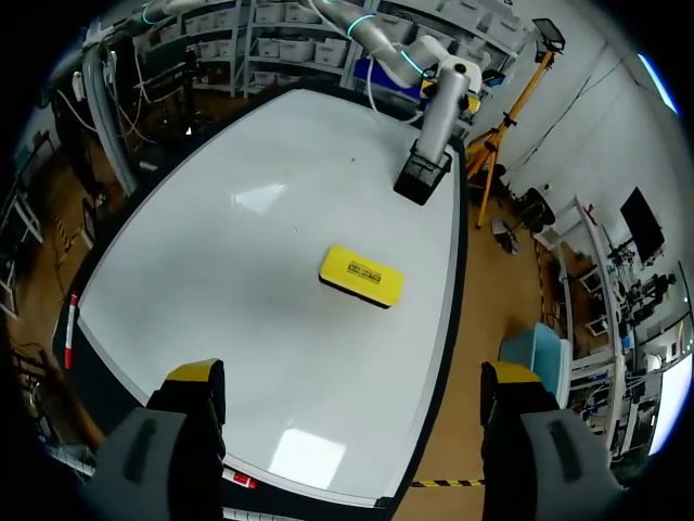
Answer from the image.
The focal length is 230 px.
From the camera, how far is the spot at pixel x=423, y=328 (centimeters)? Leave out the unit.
31.2
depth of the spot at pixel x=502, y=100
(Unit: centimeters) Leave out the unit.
141.6
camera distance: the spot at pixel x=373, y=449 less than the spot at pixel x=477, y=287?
yes
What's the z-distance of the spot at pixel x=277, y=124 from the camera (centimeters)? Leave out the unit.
46.3
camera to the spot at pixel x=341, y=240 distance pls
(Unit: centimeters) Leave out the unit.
34.8
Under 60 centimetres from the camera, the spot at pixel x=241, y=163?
yes
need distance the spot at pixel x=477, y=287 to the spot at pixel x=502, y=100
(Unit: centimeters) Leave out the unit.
185.1
